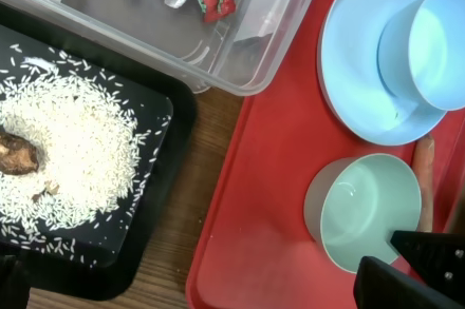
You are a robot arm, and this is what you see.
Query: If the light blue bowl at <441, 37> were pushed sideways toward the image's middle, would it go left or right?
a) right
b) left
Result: b
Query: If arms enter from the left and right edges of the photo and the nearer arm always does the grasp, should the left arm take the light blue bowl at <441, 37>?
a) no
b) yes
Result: a
